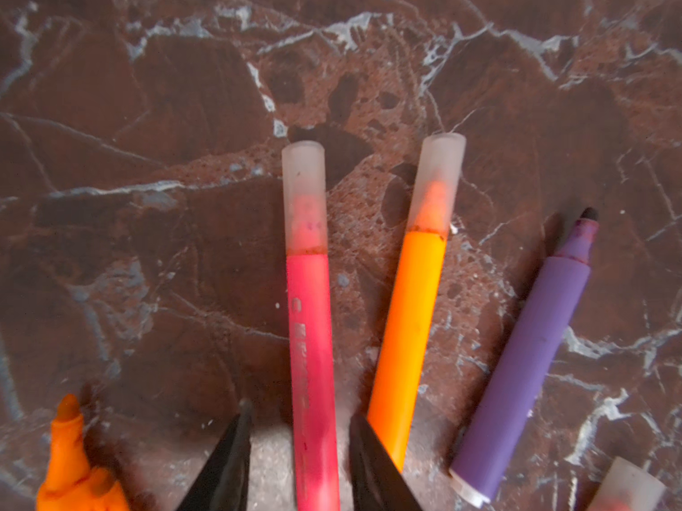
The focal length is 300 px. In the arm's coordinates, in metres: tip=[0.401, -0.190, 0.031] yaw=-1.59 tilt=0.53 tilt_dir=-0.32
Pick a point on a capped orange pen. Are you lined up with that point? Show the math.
Capped orange pen: pixel (413, 326)
Spot straight below the gripper: (292, 417)
Gap right in the image ≈ 0.043 m
Gap up in the image ≈ 0.029 m
Image right, in the arm's axes = (cos(yaw), sin(yaw)) = (cos(-1.59), sin(-1.59)) = (-0.019, -1.000)
Image up, in the arm's axes = (-sin(yaw), cos(yaw)) = (1.000, -0.019)
Move = gap right × image right + gap up × image up = 0.043 × (-0.019, -1.000) + 0.029 × (1.000, -0.019) = (0.028, -0.044) m
Target = tip + move = (0.401, -0.190) + (0.028, -0.044) = (0.429, -0.234) m
Length of the move = √(0.028² + (-0.044)²) = 0.052 m
Lined up (within 0.02 m)? 0.052 ≥ 0.02, so no
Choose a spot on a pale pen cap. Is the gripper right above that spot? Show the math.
Pale pen cap: pixel (303, 196)
Spot straight below the gripper: (292, 417)
Gap right in the image ≈ 0.004 m
Gap up in the image ≈ 0.071 m
Image right, in the arm's axes = (cos(yaw), sin(yaw)) = (cos(-1.59), sin(-1.59)) = (-0.019, -1.000)
Image up, in the arm's axes = (-sin(yaw), cos(yaw)) = (1.000, -0.019)
Move = gap right × image right + gap up × image up = 0.004 × (-0.019, -1.000) + 0.071 × (1.000, -0.019) = (0.071, -0.005) m
Target = tip + move = (0.401, -0.190) + (0.071, -0.005) = (0.472, -0.195) m
Length of the move = √(0.071² + (-0.005)²) = 0.071 m
Lined up (within 0.02 m)? 0.071 ≥ 0.02, so no
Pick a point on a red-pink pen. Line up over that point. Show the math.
Red-pink pen: pixel (308, 341)
Spot straight below the gripper: (292, 417)
Gap right in the image ≈ 0.006 m
Gap up in the image ≈ 0.025 m
Image right, in the arm's axes = (cos(yaw), sin(yaw)) = (cos(-1.59), sin(-1.59)) = (-0.019, -1.000)
Image up, in the arm's axes = (-sin(yaw), cos(yaw)) = (1.000, -0.019)
Move = gap right × image right + gap up × image up = 0.006 × (-0.019, -1.000) + 0.025 × (1.000, -0.019) = (0.025, -0.006) m
Target = tip + move = (0.401, -0.190) + (0.025, -0.006) = (0.426, -0.196) m
Length of the move = √(0.025² + (-0.006)²) = 0.026 m
Lined up to begin with (within 0.02 m)? 0.026 ≥ 0.02, so no
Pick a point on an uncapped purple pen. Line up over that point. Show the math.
Uncapped purple pen: pixel (525, 364)
Spot straight below the gripper: (292, 417)
Gap right in the image ≈ 0.093 m
Gap up in the image ≈ 0.013 m
Image right, in the arm's axes = (cos(yaw), sin(yaw)) = (cos(-1.59), sin(-1.59)) = (-0.019, -1.000)
Image up, in the arm's axes = (-sin(yaw), cos(yaw)) = (1.000, -0.019)
Move = gap right × image right + gap up × image up = 0.093 × (-0.019, -1.000) + 0.013 × (1.000, -0.019) = (0.011, -0.093) m
Target = tip + move = (0.401, -0.190) + (0.011, -0.093) = (0.412, -0.283) m
Length of the move = √(0.011² + (-0.093)²) = 0.094 m
Lined up to begin with (within 0.02 m)? 0.094 ≥ 0.02, so no
